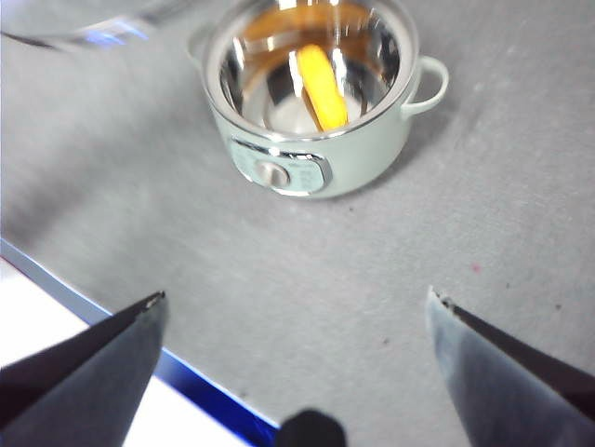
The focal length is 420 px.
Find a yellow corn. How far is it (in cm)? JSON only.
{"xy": [314, 67], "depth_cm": 50.3}
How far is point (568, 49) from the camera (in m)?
0.585
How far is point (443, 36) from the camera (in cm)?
62.4
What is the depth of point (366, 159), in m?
0.459
